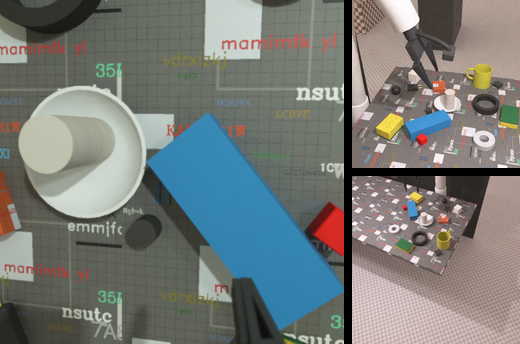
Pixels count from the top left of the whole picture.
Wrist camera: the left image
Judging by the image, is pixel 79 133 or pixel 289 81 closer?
pixel 79 133

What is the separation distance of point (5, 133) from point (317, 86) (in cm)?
26.7

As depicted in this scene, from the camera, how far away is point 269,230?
264 mm

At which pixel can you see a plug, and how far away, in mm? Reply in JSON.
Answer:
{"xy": [0, 324], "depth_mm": 349}

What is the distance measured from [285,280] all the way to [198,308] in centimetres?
9.0

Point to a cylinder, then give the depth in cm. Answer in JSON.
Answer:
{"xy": [64, 142], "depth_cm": 24.3}

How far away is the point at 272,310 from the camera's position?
27.0 centimetres

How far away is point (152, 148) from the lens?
31.4 cm

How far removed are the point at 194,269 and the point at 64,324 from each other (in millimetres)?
136

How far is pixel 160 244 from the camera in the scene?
0.322m

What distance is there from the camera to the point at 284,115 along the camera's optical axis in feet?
0.947

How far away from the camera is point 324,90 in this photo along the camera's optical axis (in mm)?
280

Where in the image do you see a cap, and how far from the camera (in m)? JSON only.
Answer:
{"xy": [145, 230], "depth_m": 0.301}

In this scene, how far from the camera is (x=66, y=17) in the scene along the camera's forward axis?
29.4 centimetres

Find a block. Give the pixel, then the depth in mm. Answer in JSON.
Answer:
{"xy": [245, 221], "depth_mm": 267}

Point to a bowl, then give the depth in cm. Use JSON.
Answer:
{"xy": [101, 178], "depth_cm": 32.2}

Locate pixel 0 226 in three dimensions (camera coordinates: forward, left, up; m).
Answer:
(0.323, 0.146, -0.046)

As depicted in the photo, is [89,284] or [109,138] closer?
[109,138]

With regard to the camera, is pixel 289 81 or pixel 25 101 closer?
pixel 289 81

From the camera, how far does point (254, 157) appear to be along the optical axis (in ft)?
0.974

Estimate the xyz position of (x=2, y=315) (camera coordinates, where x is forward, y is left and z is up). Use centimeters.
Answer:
(34.7, 15.4, -13.1)

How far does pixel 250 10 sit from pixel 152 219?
7.07 inches
